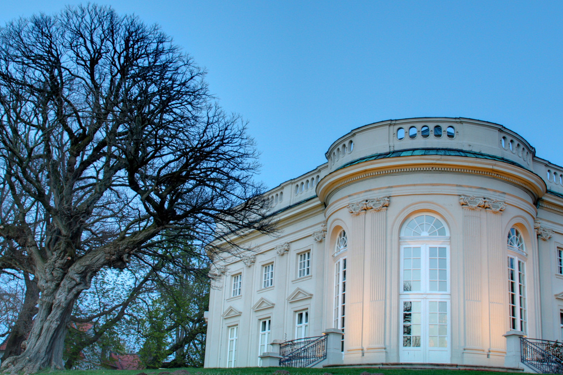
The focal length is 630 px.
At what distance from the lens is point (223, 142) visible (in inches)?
752

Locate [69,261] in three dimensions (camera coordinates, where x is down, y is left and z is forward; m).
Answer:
(2.21, 6.27, 18.95)

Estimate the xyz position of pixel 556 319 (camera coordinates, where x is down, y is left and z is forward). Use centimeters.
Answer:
(501, -1039, 2319)

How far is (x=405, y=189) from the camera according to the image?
21780mm

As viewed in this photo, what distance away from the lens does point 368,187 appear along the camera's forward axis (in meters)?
22.5

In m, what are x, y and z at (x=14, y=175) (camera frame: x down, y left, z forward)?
(-0.36, 7.81, 18.76)

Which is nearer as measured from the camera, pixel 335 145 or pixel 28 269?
pixel 28 269

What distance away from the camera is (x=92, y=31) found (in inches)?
781

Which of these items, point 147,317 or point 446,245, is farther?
point 147,317

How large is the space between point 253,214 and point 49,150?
762 cm

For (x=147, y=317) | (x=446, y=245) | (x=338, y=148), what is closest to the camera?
(x=446, y=245)

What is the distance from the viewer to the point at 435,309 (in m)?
20.5

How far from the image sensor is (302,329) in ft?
86.7

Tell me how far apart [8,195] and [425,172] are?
692 inches

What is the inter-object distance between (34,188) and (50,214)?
4.93ft

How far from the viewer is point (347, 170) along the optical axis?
22.8 meters

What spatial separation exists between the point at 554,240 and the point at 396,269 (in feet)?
25.1

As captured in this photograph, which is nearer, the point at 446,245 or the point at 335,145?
the point at 446,245

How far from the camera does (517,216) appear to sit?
2191cm

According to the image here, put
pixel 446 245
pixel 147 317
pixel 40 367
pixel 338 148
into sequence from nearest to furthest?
pixel 40 367 < pixel 446 245 < pixel 338 148 < pixel 147 317

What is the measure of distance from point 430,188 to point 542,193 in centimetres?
512

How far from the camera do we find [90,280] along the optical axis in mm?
19017

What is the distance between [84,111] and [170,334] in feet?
84.9
